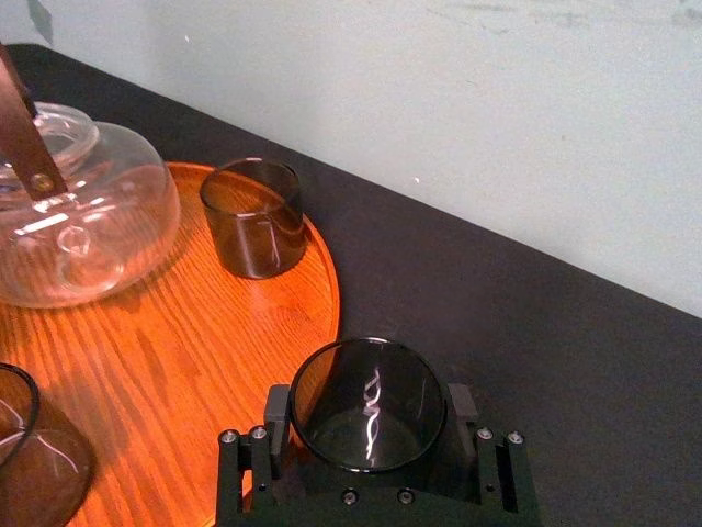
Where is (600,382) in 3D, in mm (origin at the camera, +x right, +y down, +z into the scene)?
(144, 66, 251)

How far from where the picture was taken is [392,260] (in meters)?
0.324

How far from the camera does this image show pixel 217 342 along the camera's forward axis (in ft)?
0.870

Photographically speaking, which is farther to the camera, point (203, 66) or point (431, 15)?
point (203, 66)

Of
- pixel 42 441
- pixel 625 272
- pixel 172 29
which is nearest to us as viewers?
pixel 42 441

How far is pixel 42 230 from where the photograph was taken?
242 millimetres

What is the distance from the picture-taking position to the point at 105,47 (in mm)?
566

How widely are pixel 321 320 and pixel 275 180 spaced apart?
107mm

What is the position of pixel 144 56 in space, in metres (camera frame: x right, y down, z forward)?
(-0.257, -0.262, 0.526)

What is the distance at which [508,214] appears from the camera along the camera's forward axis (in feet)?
1.118

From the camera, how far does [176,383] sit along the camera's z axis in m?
0.244

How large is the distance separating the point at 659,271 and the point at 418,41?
9.17 inches

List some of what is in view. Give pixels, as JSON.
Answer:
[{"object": "dark smoked glass", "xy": [369, 400]}]

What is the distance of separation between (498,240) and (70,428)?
299 mm

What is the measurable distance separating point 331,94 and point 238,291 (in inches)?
7.88

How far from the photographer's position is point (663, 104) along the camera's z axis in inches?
9.52

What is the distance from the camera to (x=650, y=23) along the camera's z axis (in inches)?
8.90

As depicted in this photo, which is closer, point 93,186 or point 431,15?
point 93,186
